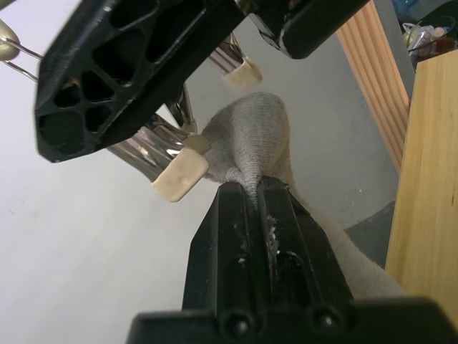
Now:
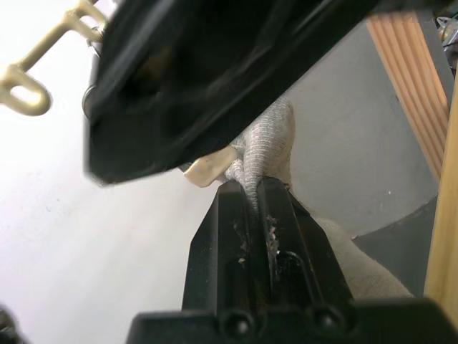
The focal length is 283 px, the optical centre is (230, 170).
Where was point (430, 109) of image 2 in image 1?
[393, 108]
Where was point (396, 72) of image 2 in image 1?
[361, 70]
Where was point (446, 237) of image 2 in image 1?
[404, 233]
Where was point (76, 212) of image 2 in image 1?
[42, 212]
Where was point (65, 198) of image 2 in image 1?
[29, 197]
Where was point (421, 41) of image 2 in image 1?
[383, 41]
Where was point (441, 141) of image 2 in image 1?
[404, 140]
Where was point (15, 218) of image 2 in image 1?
out of view
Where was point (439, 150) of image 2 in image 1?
[402, 149]
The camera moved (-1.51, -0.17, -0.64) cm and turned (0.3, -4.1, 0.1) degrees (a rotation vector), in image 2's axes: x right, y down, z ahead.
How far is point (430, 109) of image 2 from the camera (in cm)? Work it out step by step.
Same point in image 1: (393, 108)
Lens distortion: small
With the camera's turn undone = (393, 108) rotated by (-0.3, 4.1, -0.1) degrees = (421, 106)
Shift in x = 421 - 430 = -9 px, too small to triangulate
Estimated depth ≈ 32.2 cm
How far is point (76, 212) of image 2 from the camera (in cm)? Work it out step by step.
Same point in image 1: (42, 212)
Lens distortion: small
With the camera's turn undone = (42, 212) rotated by (-0.3, 4.1, -0.1) degrees = (70, 212)
Shift in x = 70 - 76 = -6 px, too small to triangulate
Estimated depth ≈ 72.5 cm
